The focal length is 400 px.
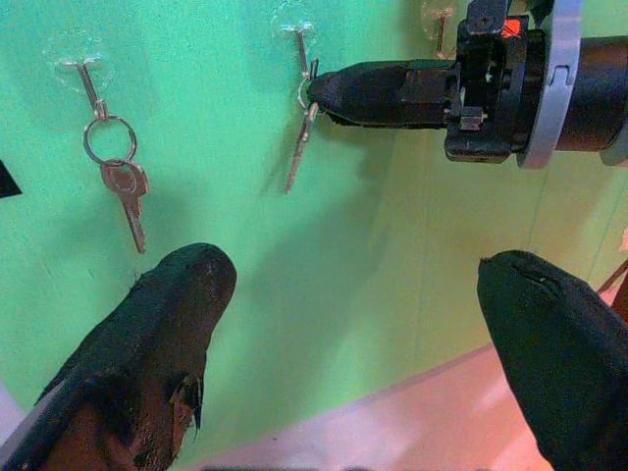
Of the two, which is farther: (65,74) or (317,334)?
(317,334)

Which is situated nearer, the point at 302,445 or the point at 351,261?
the point at 351,261

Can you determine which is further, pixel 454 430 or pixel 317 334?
pixel 454 430

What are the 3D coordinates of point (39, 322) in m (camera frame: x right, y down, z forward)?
(-0.148, 0.047, 0.211)

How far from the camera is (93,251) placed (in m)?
0.204

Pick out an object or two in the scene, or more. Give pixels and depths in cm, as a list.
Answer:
- keys (301, 147): 22.2 cm

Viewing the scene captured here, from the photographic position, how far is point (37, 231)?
189mm

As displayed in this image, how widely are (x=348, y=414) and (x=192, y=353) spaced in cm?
33.3

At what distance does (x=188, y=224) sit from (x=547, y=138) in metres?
0.176

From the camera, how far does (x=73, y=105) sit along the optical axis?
17.1 cm

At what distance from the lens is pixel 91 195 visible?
191mm

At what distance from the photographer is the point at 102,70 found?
0.170m

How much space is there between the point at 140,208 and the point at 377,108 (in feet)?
0.418

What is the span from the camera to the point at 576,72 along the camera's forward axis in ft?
0.484

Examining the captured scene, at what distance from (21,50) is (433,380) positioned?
40.3 centimetres

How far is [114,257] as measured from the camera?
21.0cm

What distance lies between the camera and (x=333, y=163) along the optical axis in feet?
0.776

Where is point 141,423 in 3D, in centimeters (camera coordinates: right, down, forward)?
(-2.8, 3.0, 6.2)
